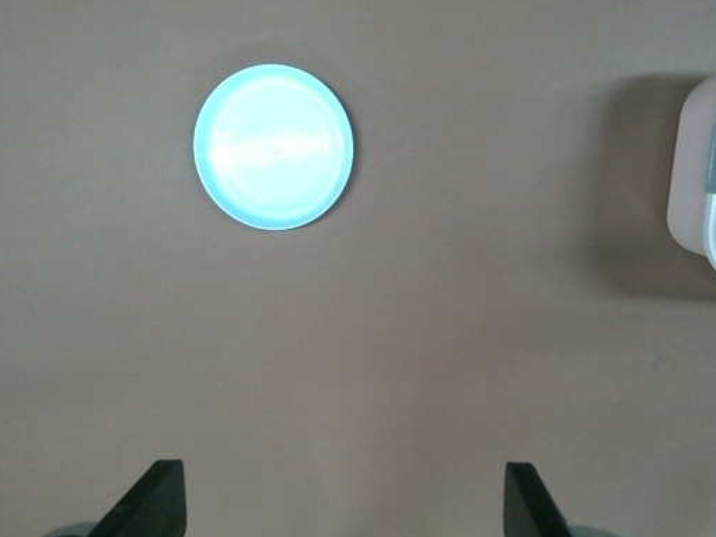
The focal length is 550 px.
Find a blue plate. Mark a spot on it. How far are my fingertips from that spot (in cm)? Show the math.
Where the fingertips would meet: pixel (344, 493), depth: about 16.4 cm
Blue plate: pixel (272, 135), depth: about 63.0 cm
Ahead = object depth - fingertip depth = 63.0 - 16.4 = 46.6 cm
Right of the fingertips: about -11.3 cm
Down from the fingertips: about -23.9 cm
Total distance = sqrt(ahead^2 + right^2 + down^2) = sqrt(46.6^2 + (-11.3)^2 + (-23.9)^2) = 53.6 cm
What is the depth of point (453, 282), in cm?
66.2
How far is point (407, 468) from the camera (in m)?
0.710
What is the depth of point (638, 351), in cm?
66.9
